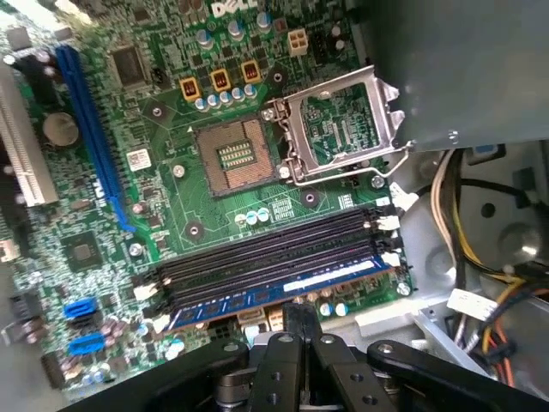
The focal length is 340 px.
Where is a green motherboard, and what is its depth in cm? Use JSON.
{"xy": [165, 62], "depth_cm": 20.0}
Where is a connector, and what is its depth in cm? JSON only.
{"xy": [21, 145], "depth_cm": 19.1}
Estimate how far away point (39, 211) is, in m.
0.21
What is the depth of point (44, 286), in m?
0.21
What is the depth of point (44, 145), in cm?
20.2
